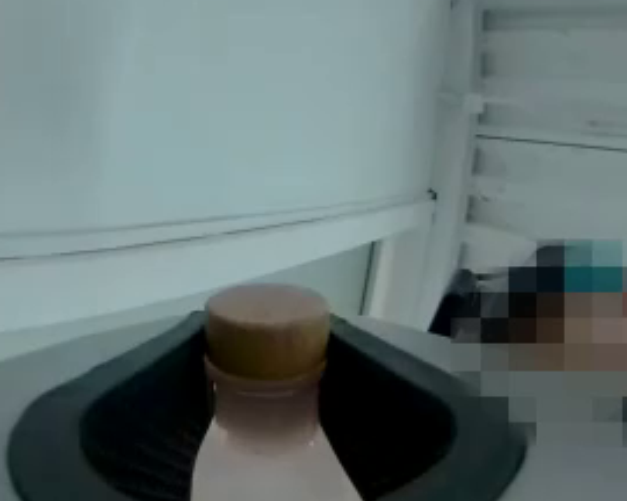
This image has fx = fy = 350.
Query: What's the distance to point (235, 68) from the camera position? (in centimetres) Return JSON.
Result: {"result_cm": 56.6}
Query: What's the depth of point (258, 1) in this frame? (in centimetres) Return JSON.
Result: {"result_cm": 55.1}
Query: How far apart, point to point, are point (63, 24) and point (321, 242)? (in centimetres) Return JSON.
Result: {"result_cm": 76.4}
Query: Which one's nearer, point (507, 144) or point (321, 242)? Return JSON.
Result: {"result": "point (321, 242)"}
